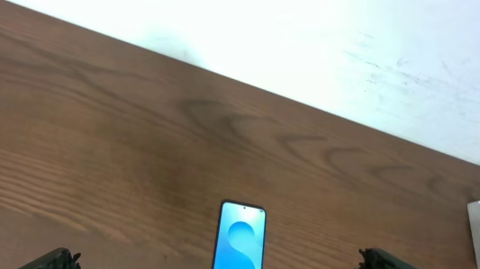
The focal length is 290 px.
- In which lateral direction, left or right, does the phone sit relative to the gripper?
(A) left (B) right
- B
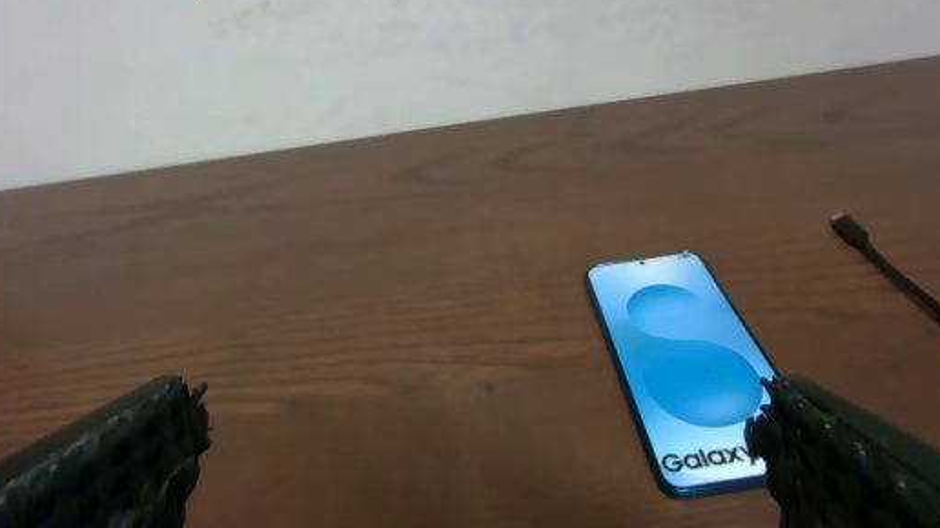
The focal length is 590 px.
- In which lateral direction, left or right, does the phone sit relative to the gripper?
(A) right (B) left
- A
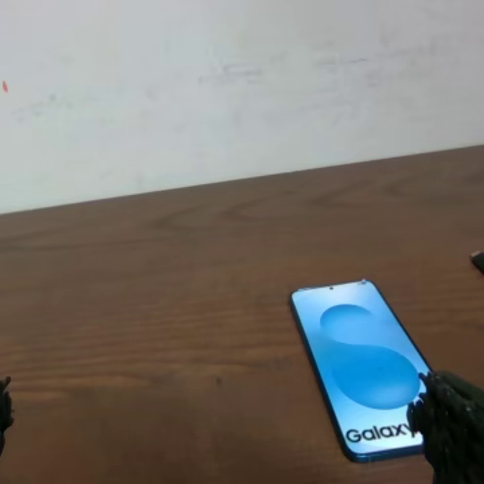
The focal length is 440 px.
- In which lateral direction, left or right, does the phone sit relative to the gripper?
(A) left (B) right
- B
